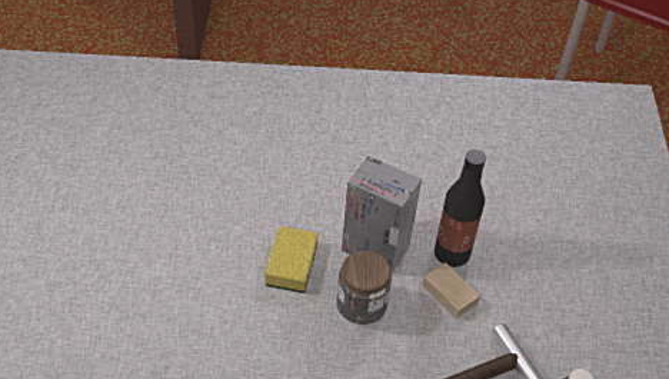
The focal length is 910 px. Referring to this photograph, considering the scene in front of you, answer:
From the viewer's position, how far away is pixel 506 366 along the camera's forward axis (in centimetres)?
135.4

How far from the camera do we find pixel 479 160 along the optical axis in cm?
133.7

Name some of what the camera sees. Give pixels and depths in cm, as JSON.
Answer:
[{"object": "box", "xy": [380, 210], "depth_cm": 138.3}, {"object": "jar", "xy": [363, 288], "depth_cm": 134.3}, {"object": "bottle", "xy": [462, 213], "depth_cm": 139.5}]

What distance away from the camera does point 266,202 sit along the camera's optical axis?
156.7 centimetres

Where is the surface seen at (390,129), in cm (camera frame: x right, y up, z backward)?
(10.4, 11.1, -169.8)

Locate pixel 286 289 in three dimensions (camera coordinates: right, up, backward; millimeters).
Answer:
(-76, -160, -1446)

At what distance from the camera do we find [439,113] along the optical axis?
173.1 cm

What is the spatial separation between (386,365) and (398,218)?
22.2 cm

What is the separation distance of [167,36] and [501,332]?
1.778 meters

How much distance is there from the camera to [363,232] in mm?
1441

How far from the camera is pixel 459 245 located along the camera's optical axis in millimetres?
1452

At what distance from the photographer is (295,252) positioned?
1456 mm

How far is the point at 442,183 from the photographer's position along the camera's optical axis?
1615mm
